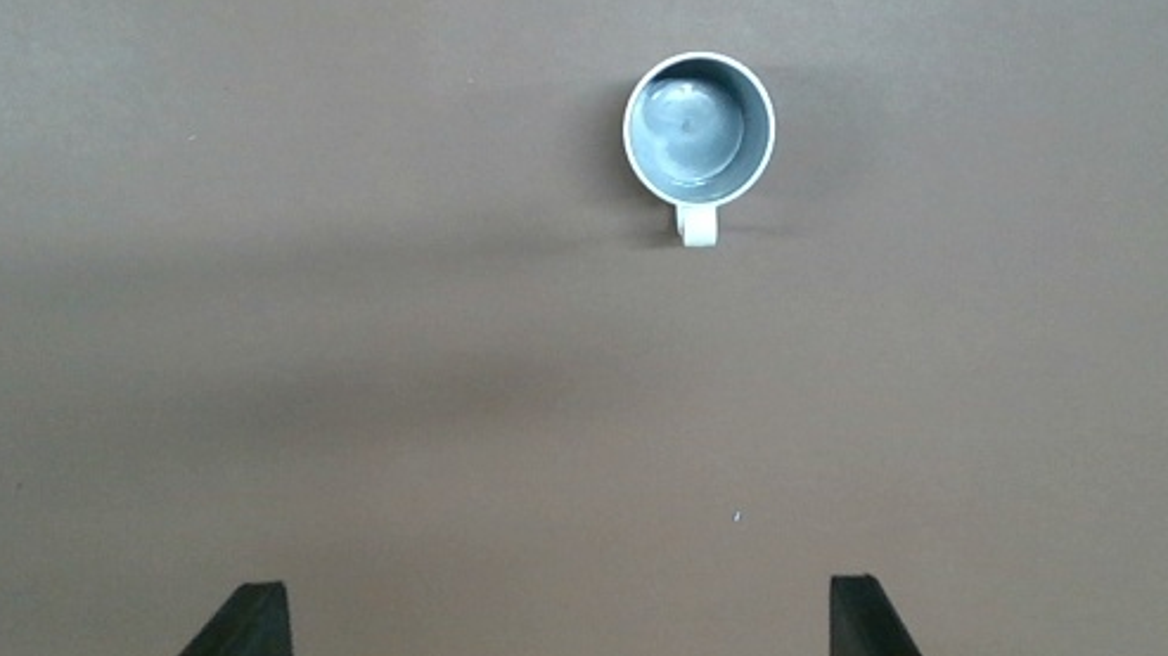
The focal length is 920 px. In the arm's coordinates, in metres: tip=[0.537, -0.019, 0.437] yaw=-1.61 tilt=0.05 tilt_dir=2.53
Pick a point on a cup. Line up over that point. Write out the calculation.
Cup: at (700, 119)
Where the gripper would land: (617, 246)
Offset right in the picture ≈ 0.054 m
Offset up in the picture ≈ 0.081 m
Picture right, in the arm's axes = (cos(yaw), sin(yaw)) = (cos(-1.61), sin(-1.61)) = (-0.039, -0.999)
Picture up, in the arm's axes = (-sin(yaw), cos(yaw)) = (0.999, -0.039)
Move = offset right × picture right + offset up × picture up = 0.054 × (-0.039, -0.999) + 0.081 × (0.999, -0.039) = (0.079, -0.057) m
Target = tip + move = (0.537, -0.019) + (0.079, -0.057) = (0.616, -0.076) m
Distance to move = √(0.079² + (-0.057)²) = 0.097 m
Lined up before the move (within 0.02 m)? 0.097 ≥ 0.02, so no
